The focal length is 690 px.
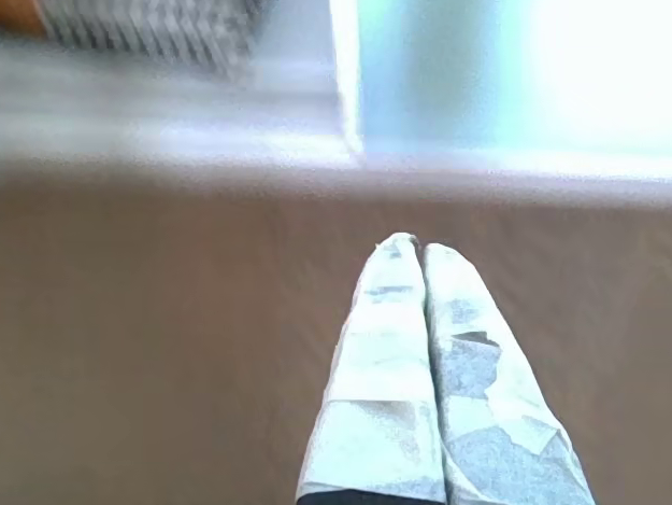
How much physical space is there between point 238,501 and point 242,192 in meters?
0.380

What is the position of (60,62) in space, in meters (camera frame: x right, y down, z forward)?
(-0.328, -0.224, 0.842)

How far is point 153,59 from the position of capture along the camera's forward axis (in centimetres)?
75.5

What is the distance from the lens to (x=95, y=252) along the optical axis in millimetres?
878

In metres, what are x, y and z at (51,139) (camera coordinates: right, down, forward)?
(-0.342, -0.135, 0.844)

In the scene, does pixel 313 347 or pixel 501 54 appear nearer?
pixel 501 54

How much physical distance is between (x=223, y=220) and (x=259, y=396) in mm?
229

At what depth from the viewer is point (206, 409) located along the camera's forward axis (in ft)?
2.665

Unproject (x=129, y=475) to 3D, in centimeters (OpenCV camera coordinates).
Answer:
(-24.1, 26.1, 79.2)

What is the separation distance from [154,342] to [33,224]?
0.743ft

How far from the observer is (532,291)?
836 millimetres

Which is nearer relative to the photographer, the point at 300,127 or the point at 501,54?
the point at 501,54

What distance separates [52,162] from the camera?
2.786 feet

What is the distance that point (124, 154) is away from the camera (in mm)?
836

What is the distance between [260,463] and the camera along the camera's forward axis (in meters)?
0.790

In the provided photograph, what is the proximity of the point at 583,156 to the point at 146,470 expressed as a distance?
61.5 cm

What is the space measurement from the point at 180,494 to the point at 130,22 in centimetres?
52.4

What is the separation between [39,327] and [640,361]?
732 millimetres

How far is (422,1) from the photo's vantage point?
531mm

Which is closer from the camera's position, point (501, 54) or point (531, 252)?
point (501, 54)

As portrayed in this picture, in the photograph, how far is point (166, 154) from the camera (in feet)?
2.730
